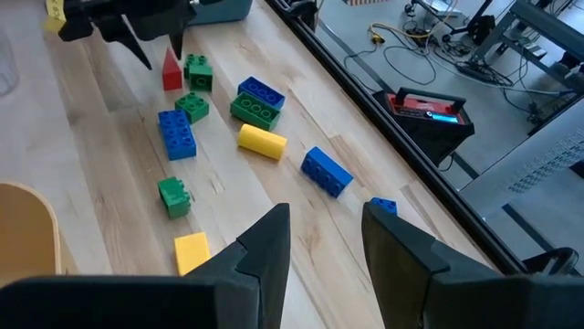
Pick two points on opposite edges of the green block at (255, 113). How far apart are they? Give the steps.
True span ≈ 7.0 cm
Opposite edges: (233, 100), (275, 124)
Span in the image = √((275 − 233)² + (124 − 100)²) = 48 px
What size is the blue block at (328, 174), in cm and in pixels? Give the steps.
True span ≈ 6.2 cm
Opposite edges: (306, 155), (344, 187)
Span in the image = √((344 − 306)² + (187 − 155)²) = 50 px
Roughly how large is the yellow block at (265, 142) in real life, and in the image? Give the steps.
True span ≈ 5.9 cm
Opposite edges: (239, 133), (283, 149)
Span in the image = √((283 − 239)² + (149 − 133)²) = 47 px
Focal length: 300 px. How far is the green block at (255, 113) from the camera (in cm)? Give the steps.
Distance from the camera = focal length × true span / span in the image = 300 × 7.0 / 48 = 43.8 cm
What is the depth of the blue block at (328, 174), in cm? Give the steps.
Distance from the camera = focal length × true span / span in the image = 300 × 6.2 / 50 = 37.2 cm
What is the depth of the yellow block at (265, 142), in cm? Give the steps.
Distance from the camera = focal length × true span / span in the image = 300 × 5.9 / 47 = 37.7 cm
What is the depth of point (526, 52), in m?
2.663
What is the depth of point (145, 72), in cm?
43.2
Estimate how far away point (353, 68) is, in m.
2.299
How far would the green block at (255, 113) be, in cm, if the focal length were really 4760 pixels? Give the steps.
Distance from the camera = focal length × true span / span in the image = 4760 × 7.0 / 48 = 694.2 cm
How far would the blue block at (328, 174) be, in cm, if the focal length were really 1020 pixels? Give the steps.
Distance from the camera = focal length × true span / span in the image = 1020 × 6.2 / 50 = 126.5 cm
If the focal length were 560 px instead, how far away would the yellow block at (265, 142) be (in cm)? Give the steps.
Distance from the camera = focal length × true span / span in the image = 560 × 5.9 / 47 = 70.3 cm
